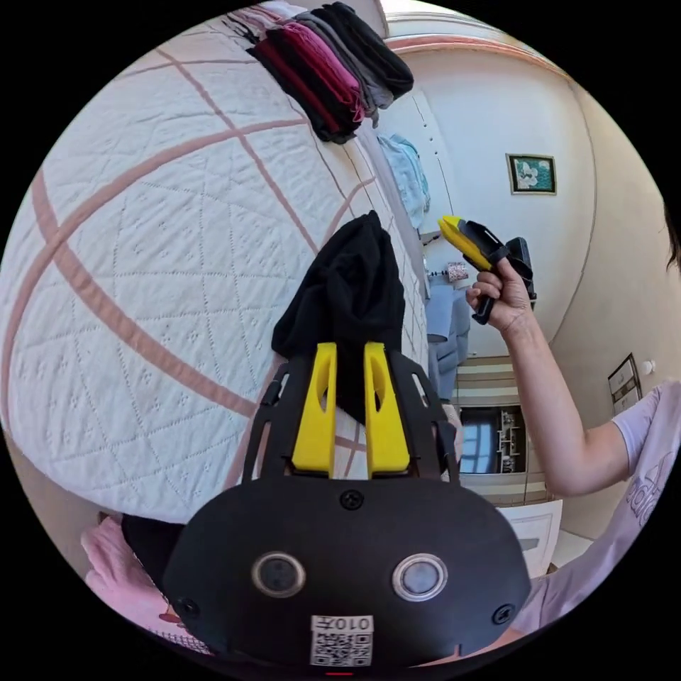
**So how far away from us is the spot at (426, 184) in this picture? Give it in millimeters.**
1008 mm

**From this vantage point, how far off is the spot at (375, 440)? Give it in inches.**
2.7 in

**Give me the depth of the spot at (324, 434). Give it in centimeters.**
7.1 cm

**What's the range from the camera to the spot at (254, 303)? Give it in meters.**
0.111 m

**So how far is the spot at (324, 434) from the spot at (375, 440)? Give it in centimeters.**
1.9 cm

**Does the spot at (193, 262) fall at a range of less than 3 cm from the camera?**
nope

